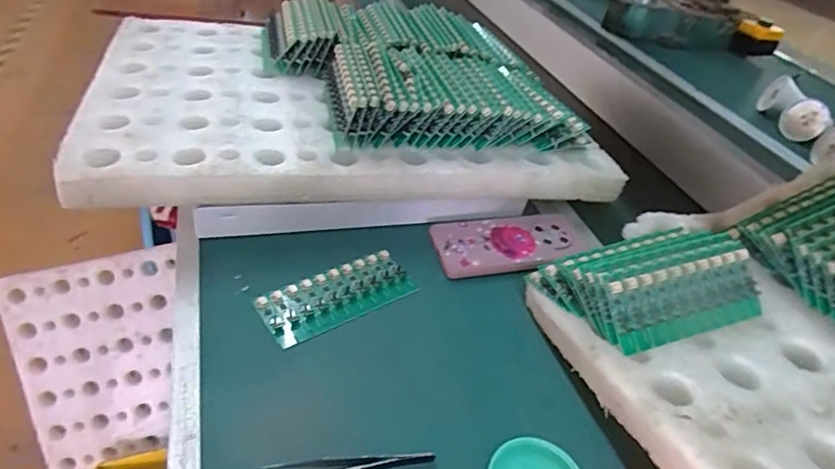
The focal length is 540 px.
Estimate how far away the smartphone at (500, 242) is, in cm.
55.5
